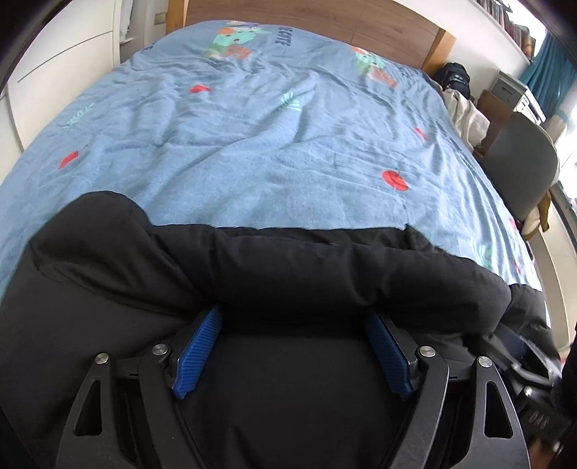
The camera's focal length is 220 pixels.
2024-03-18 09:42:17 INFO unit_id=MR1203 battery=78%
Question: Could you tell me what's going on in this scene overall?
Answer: A puffy black garment is bunched up in the foreground, with gripper parts reaching in from the bottom of the view. Behind it is a bed with a printed cover, and a grey chair and some other belongings sit off to the right, near a curtained window.

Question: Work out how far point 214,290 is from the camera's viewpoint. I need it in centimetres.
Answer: 10.8 centimetres

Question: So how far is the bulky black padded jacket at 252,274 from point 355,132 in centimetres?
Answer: 35.6 centimetres

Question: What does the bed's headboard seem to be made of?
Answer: It seems to be made of wood, or something with a wood-like finish.

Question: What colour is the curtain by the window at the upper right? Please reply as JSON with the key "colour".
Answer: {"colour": "teal"}

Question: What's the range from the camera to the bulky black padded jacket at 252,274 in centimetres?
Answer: 10.4 centimetres

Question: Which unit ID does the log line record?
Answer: The log line records the unit ID MR1203.

